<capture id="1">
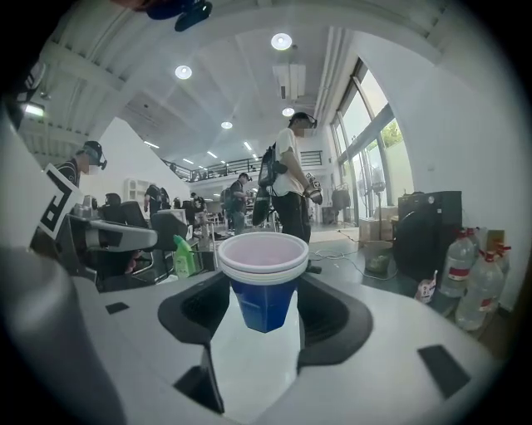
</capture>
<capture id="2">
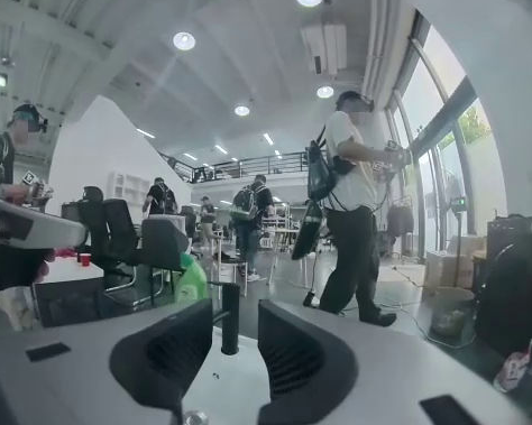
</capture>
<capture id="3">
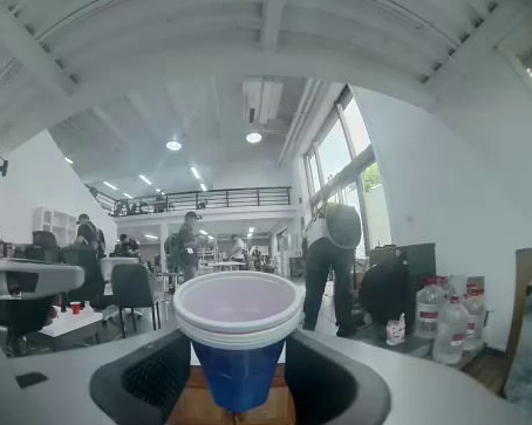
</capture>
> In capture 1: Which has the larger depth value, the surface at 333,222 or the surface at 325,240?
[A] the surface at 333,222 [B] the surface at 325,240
A
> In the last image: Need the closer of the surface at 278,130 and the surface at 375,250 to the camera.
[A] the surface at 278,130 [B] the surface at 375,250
B
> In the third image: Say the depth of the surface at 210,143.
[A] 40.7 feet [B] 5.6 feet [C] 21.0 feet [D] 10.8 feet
C
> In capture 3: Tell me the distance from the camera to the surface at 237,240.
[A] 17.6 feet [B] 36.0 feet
A
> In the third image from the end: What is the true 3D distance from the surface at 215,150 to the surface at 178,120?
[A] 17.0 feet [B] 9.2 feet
B
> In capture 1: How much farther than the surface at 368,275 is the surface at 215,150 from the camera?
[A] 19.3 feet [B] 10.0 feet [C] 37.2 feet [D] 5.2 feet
A
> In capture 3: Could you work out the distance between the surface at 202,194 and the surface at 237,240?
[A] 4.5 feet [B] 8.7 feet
B
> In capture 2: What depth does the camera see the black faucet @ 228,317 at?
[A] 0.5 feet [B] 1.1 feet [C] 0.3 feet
B
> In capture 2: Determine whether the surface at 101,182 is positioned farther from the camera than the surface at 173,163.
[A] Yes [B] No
B
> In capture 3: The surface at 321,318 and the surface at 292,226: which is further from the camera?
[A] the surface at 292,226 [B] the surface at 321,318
A
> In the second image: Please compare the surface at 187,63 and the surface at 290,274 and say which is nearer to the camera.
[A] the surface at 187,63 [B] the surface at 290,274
B
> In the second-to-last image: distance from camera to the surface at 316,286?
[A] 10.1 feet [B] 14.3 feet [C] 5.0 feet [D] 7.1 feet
D
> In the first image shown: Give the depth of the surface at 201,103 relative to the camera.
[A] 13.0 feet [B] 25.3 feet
A
